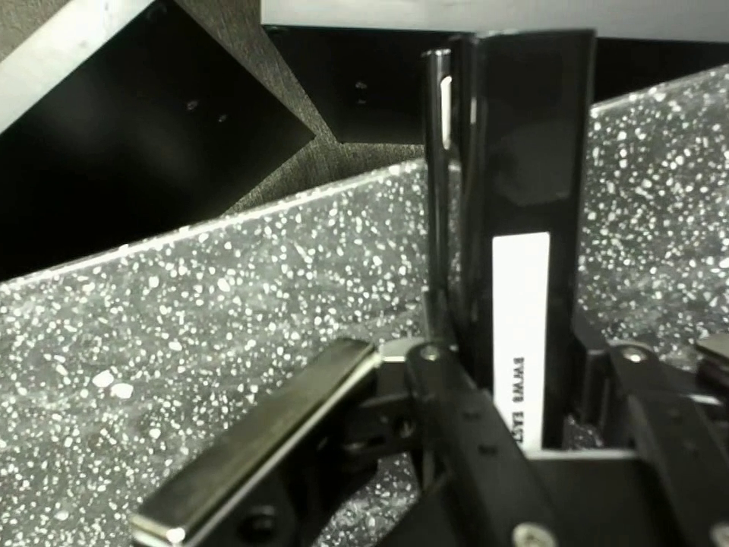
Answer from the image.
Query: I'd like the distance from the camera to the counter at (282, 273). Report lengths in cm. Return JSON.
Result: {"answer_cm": 18.5}
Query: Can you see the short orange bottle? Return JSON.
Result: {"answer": false}
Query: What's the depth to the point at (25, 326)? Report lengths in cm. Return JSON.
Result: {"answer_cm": 19.1}
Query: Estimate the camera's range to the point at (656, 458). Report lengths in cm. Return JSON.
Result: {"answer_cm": 8.0}
